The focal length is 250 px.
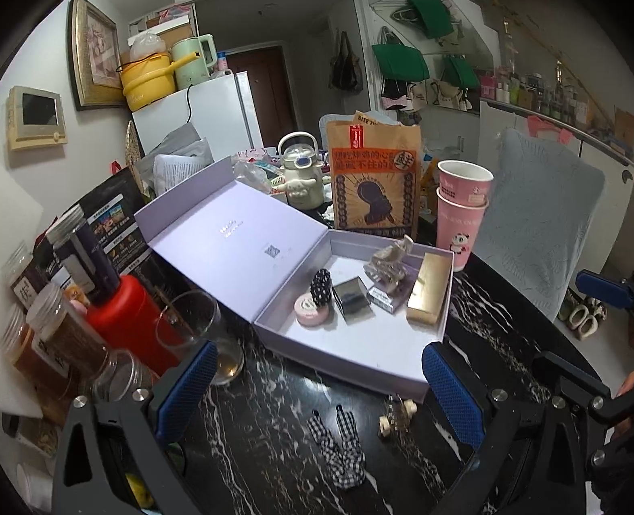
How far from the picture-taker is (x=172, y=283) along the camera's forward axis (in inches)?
14.95

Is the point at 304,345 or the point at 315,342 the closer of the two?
the point at 304,345

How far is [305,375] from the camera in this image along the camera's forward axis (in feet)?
0.95

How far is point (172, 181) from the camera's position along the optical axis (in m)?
0.50

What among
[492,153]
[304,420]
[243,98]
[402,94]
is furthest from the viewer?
[402,94]

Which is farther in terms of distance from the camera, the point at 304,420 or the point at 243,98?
the point at 243,98

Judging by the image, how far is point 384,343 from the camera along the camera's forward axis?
307mm

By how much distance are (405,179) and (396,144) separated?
0.207ft

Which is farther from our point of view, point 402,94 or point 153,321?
point 402,94

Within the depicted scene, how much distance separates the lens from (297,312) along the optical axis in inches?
13.58

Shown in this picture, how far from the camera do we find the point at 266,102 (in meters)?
3.25

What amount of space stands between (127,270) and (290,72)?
3.94 metres

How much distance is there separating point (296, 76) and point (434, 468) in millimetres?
4007

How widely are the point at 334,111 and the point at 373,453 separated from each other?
9.705 feet

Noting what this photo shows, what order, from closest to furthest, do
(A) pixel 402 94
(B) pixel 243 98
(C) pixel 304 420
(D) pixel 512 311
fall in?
(C) pixel 304 420 < (D) pixel 512 311 < (B) pixel 243 98 < (A) pixel 402 94

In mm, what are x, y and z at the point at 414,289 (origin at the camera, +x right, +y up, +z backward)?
(133, -43, -318)

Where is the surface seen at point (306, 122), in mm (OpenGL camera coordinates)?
(-151, 2016, -3320)

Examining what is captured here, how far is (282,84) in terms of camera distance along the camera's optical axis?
10.404 feet

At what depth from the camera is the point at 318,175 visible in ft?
1.88

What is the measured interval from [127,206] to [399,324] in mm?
449

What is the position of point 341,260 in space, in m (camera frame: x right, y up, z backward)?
(0.045, -0.005, -0.454)

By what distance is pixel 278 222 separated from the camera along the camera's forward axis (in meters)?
0.42

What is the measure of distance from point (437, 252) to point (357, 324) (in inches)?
6.63
